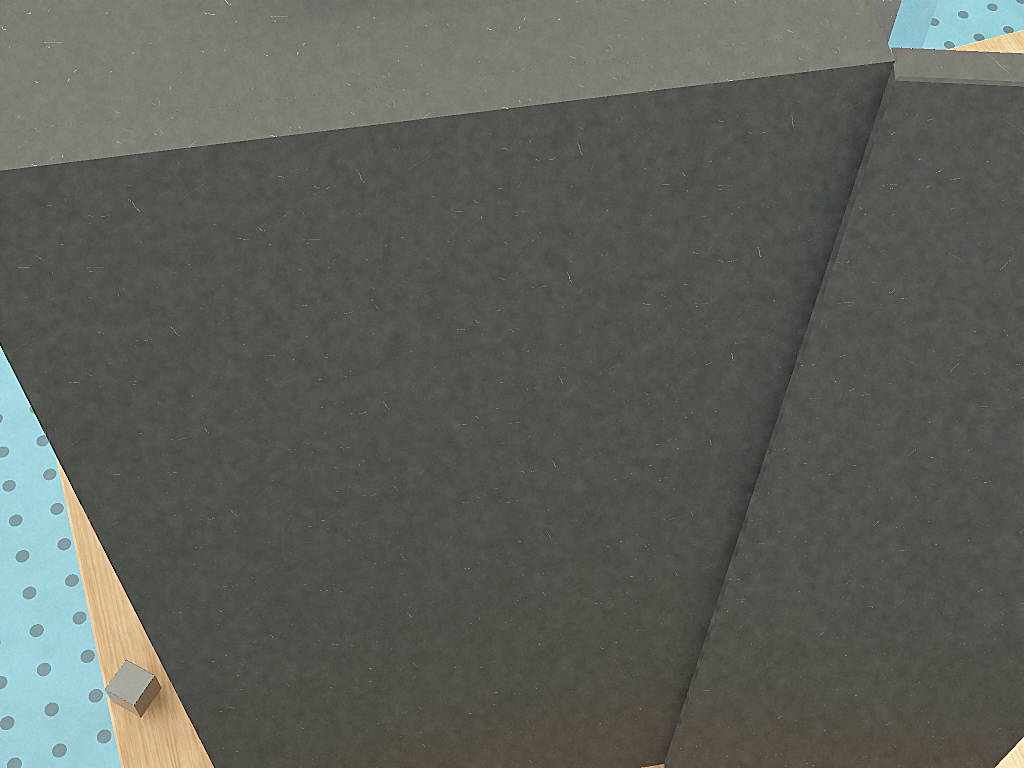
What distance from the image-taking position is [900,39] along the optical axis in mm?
1697

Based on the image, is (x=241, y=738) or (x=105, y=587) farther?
(x=105, y=587)

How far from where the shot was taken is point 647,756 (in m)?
1.047

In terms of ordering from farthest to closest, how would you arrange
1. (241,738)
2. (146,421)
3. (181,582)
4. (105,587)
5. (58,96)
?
(105,587), (241,738), (181,582), (146,421), (58,96)

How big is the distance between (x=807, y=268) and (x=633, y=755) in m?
0.569

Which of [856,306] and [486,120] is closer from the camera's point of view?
[486,120]

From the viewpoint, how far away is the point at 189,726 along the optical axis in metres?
1.079

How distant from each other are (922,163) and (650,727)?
0.582 metres

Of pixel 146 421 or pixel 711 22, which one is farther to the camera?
pixel 146 421

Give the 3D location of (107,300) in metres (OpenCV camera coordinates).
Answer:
(-0.134, -0.028, 0.499)

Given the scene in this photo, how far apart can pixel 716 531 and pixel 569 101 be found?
1.114 ft

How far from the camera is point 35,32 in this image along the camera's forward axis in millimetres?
467

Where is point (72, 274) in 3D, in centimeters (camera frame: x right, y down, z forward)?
(-14.2, -3.5, 48.4)

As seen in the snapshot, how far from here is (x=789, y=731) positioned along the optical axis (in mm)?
978

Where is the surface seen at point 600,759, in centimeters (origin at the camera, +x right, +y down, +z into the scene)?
(6.1, 25.8, 103.4)

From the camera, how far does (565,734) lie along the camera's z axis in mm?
974

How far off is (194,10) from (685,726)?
2.121 ft

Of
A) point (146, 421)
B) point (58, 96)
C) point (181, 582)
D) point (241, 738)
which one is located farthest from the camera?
point (241, 738)

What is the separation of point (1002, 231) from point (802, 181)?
0.075 m

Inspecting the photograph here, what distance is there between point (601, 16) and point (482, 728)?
1.867ft

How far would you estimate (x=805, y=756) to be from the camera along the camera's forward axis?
3.345 ft

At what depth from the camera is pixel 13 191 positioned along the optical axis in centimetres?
44.6

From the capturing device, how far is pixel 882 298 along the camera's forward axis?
562 mm
